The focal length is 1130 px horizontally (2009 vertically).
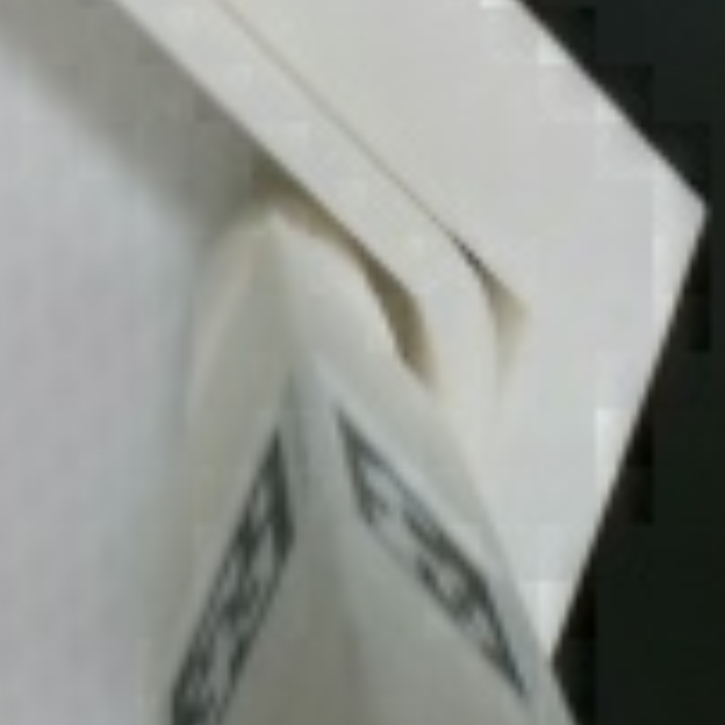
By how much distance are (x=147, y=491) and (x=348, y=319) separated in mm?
61

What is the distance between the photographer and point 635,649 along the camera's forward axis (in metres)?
0.215

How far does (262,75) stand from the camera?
0.531 feet

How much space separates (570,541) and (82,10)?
0.297 feet

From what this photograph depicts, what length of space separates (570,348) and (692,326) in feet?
0.145

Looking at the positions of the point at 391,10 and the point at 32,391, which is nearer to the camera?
the point at 391,10

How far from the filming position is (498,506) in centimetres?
17.6

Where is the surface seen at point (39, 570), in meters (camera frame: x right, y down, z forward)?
(-0.056, 0.020, 0.196)

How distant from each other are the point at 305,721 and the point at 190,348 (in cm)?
10.3

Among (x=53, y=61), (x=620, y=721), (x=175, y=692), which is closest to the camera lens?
(x=175, y=692)

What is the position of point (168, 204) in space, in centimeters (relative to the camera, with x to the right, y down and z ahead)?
(-3.2, -1.5, 19.0)

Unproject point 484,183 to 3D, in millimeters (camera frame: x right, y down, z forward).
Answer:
(18, -15, 168)

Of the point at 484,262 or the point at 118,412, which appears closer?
the point at 484,262

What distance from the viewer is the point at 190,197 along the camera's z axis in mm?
190

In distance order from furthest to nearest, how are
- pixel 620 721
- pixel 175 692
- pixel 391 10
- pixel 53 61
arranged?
1. pixel 620 721
2. pixel 53 61
3. pixel 391 10
4. pixel 175 692

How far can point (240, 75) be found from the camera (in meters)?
0.162

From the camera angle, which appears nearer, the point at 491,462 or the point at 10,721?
the point at 491,462

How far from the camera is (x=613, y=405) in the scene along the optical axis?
0.175 meters

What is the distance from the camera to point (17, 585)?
0.643ft

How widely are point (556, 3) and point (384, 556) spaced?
0.361ft

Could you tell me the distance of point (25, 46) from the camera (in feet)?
0.600

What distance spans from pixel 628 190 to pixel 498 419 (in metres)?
0.027

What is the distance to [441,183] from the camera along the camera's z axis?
0.548 feet
